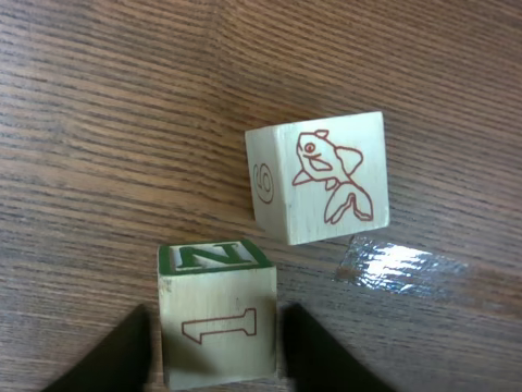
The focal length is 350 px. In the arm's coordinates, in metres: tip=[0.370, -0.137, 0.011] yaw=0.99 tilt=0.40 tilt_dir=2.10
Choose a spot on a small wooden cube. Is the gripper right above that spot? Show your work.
Small wooden cube: pixel (218, 278)
Going straight down, the gripper lands at: (219, 322)
Gap right in the image ≈ -0.001 m
Gap up in the image ≈ 0.015 m
Image right, in the arm's axes = (cos(yaw), sin(yaw)) = (cos(0.99), sin(0.99)) = (0.549, 0.836)
Image up, in the arm's axes = (-sin(yaw), cos(yaw)) = (-0.836, 0.549)
Move = gap right × image right + gap up × image up = -0.001 × (0.549, 0.836) + 0.015 × (-0.836, 0.549) = (-0.013, 0.007) m
New position = tip + move = (0.370, -0.137) + (-0.013, 0.007) = (0.357, -0.130) m
Length of the move = √((-0.013)² + 0.007²) = 0.015 m
Lined up (within 0.02 m)? 0.015 < 0.02, so yes
